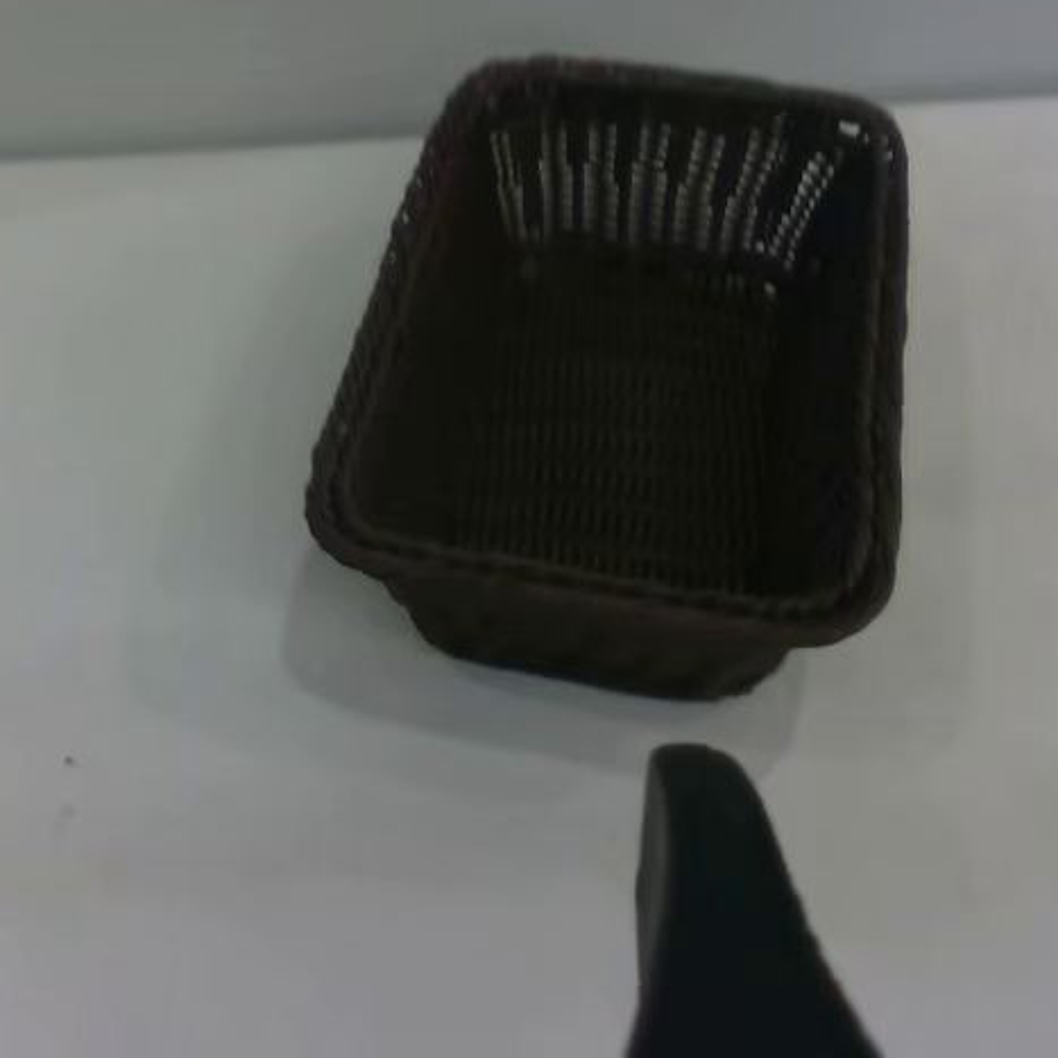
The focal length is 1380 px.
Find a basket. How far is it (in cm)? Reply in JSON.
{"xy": [628, 402], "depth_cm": 61.4}
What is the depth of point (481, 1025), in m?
0.46
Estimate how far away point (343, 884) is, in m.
0.49
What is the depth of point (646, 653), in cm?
49.1
